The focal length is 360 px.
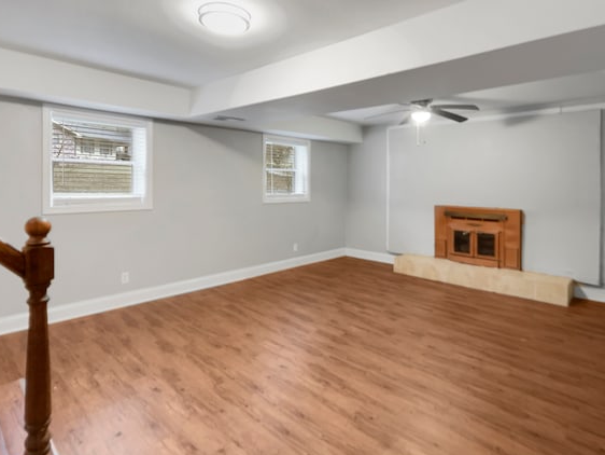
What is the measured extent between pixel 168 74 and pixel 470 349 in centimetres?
385

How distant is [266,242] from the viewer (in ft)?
18.7

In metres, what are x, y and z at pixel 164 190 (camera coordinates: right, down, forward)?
(-1.73, -0.46, 4.40)

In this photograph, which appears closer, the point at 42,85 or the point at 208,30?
the point at 208,30

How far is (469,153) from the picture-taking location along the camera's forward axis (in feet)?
17.6

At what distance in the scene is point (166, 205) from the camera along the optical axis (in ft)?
14.5

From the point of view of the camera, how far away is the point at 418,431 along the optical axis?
2.07 meters

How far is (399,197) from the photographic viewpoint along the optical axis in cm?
621

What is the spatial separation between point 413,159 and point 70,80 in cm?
485

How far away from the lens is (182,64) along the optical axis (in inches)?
127

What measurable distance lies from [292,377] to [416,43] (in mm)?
2488

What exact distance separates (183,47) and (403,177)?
14.0ft

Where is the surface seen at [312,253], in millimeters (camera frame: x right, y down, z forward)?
(182, 479, 6510)

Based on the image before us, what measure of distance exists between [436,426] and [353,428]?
49cm

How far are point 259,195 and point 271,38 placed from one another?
3.07 m

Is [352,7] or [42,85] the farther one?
[42,85]

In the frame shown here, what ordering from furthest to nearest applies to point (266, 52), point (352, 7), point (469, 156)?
1. point (469, 156)
2. point (266, 52)
3. point (352, 7)

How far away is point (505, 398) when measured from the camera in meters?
2.41

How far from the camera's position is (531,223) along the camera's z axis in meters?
4.86

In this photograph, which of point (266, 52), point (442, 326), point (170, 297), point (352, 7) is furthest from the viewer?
point (170, 297)

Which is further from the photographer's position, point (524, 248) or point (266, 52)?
point (524, 248)

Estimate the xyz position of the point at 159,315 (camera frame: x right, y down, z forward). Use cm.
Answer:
(-156, 96, 387)

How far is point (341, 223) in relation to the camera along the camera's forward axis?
706 cm
